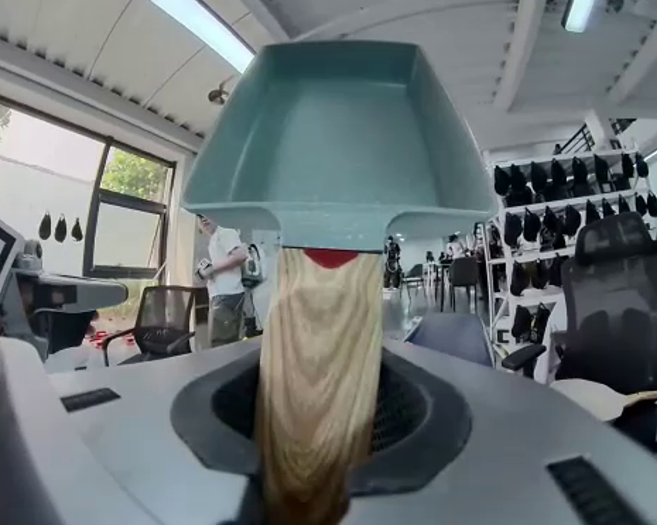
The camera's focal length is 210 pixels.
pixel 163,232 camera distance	236.0 cm.
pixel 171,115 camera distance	182.4 cm.
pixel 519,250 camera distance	150.8 cm.
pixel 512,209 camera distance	148.5 cm.
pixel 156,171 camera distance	226.2 cm.
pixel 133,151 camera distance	189.6 cm.
